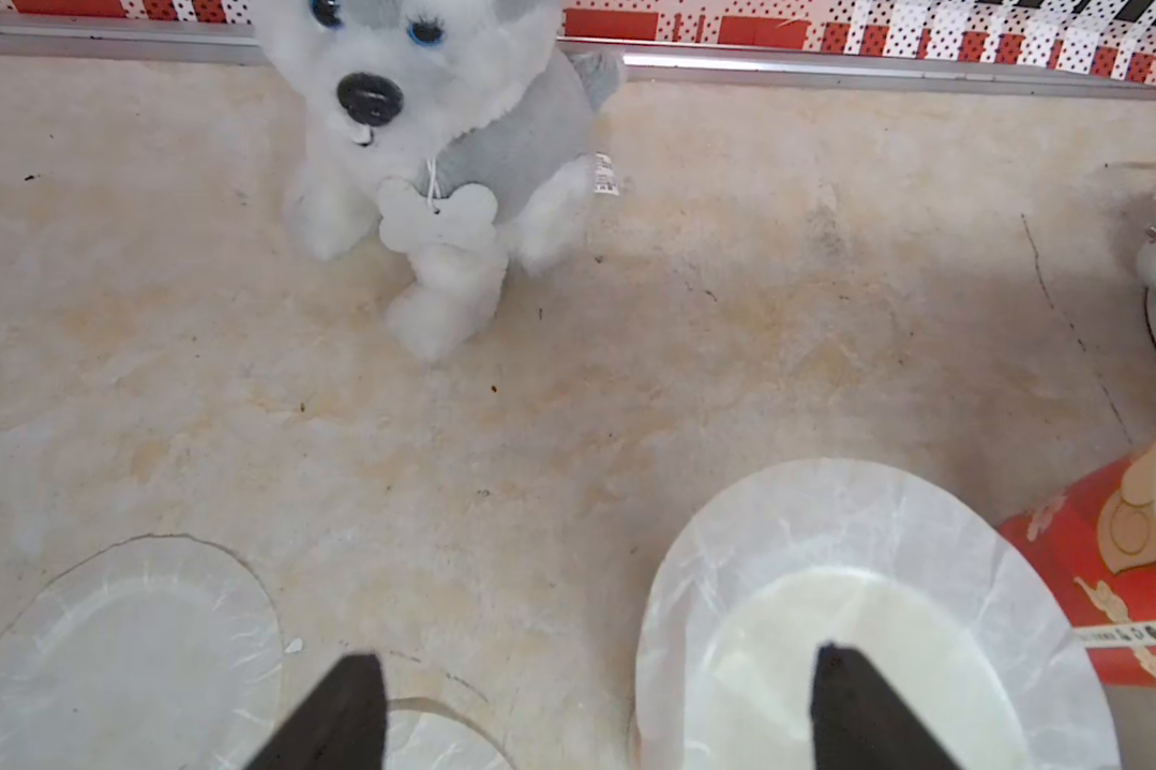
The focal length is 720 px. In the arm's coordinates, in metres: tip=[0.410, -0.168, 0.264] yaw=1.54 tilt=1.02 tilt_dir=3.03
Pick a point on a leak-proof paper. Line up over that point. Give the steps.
Leak-proof paper: pixel (802, 534)
Where the gripper would land: (522, 728)
Offset right in the picture ≈ 0.065 m
Offset up in the picture ≈ 0.038 m
Picture right, in the arm's axes = (cos(yaw), sin(yaw)) = (cos(1.54), sin(1.54)) = (0.031, 1.000)
Picture up, in the arm's axes = (-sin(yaw), cos(yaw)) = (-1.000, 0.031)
Move = offset right * picture right + offset up * picture up = 0.065 * (0.031, 1.000) + 0.038 * (-1.000, 0.031) = (-0.036, 0.066) m
Target = tip + move = (0.410, -0.168) + (-0.036, 0.066) = (0.374, -0.102) m
Distance to move = sqrt((-0.036)^2 + 0.066^2) = 0.075 m
Lined up already (within 0.02 m)? 0.075 >= 0.02, so no
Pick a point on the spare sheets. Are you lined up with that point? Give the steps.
Spare sheets: pixel (124, 669)
Where the gripper would land: (522, 728)
Offset right in the picture ≈ -0.168 m
Offset up in the picture ≈ 0.020 m
Picture right, in the arm's axes = (cos(yaw), sin(yaw)) = (cos(1.54), sin(1.54)) = (0.031, 1.000)
Picture up, in the arm's axes = (-sin(yaw), cos(yaw)) = (-1.000, 0.031)
Move = offset right * picture right + offset up * picture up = -0.168 * (0.031, 1.000) + 0.020 * (-1.000, 0.031) = (-0.025, -0.167) m
Target = tip + move = (0.410, -0.168) + (-0.025, -0.167) = (0.385, -0.335) m
Distance to move = sqrt((-0.025)^2 + (-0.167)^2) = 0.169 m
Lined up (within 0.02 m)? 0.169 >= 0.02, so no
